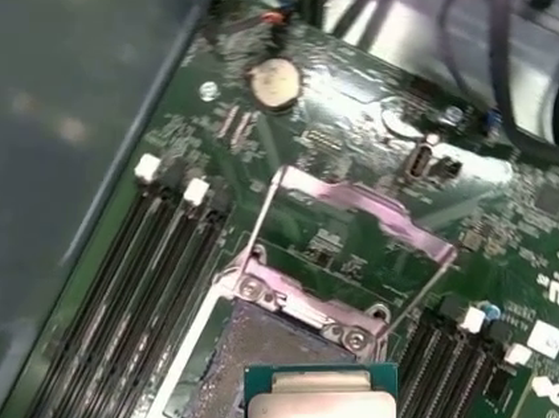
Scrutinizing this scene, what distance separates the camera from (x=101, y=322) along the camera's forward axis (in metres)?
0.207

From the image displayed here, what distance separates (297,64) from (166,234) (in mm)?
88

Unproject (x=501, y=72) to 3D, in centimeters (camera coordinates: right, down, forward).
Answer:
(7.3, -4.5, 17.3)

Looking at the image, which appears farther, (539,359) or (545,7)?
(545,7)

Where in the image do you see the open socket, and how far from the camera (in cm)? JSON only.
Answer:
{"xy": [268, 349], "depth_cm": 20.5}

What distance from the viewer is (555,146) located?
0.210m

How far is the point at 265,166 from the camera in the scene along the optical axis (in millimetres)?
216

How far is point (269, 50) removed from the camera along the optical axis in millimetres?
221

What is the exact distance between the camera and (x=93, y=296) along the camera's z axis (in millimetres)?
206

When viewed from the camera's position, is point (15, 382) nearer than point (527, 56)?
Yes

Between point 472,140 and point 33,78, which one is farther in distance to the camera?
point 472,140

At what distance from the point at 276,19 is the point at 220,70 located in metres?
0.033

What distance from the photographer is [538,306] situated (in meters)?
0.210

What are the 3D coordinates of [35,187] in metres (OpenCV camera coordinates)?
(-0.073, -0.007, 0.159)

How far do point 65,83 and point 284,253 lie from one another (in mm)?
103

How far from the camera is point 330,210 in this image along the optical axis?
21.4cm

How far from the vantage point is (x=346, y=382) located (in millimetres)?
150

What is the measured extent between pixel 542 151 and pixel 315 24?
10.9 cm
